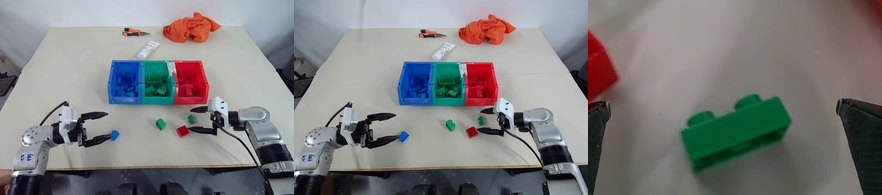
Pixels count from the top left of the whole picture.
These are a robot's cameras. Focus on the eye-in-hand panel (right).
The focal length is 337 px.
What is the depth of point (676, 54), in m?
0.129
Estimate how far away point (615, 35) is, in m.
0.133
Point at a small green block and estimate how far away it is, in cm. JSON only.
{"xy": [737, 134], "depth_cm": 9.9}
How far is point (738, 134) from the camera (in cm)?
9.9
